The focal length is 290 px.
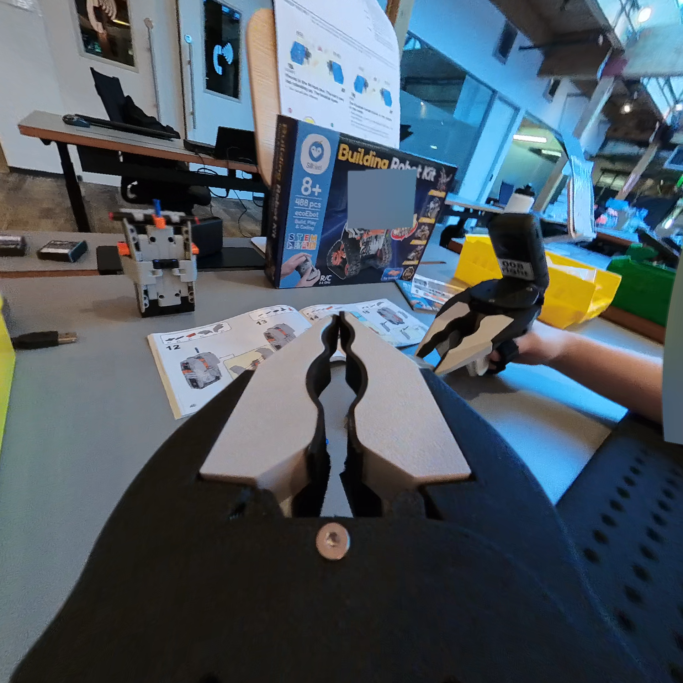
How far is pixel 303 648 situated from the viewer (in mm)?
39

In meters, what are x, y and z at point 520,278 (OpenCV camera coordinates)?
(0.210, -0.074, 0.336)

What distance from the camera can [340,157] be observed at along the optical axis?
390mm

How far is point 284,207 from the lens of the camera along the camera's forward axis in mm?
393

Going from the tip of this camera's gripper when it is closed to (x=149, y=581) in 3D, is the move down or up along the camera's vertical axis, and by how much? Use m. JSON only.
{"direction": "down", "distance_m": 0.053}

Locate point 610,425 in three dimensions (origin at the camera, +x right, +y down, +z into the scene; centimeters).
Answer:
(32.3, 10.2, 34.5)

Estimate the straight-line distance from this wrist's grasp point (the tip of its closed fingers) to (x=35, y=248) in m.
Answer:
0.516

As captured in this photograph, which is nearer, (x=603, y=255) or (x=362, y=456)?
(x=362, y=456)

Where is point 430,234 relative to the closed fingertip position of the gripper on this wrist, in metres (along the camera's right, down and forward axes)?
(0.180, -0.202, 0.425)

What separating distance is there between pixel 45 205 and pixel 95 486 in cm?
355.4

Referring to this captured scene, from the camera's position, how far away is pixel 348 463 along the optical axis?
0.228 meters

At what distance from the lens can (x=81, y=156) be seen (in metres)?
1.180

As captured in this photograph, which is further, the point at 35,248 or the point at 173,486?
the point at 35,248

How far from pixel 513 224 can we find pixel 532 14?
7.342 meters

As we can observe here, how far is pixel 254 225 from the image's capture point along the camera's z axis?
11.021ft

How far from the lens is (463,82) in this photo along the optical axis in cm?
484.7

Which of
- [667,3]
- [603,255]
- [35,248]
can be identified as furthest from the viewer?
[667,3]

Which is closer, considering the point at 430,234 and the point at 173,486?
the point at 173,486

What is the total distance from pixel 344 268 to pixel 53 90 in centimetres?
438.0

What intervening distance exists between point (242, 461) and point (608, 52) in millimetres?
7880

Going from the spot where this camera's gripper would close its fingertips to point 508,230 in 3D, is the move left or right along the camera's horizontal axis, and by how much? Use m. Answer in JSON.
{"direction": "right", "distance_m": 0.170}

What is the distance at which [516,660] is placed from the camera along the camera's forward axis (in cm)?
3.8

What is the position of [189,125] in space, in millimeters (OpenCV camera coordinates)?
(-1858, -2640, 3501)

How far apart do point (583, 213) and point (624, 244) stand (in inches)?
24.22

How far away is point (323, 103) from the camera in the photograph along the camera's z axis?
1.542 ft

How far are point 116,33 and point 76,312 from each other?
14.457ft

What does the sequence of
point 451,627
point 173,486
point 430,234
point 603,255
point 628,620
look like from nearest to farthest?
point 451,627 < point 173,486 < point 628,620 < point 430,234 < point 603,255
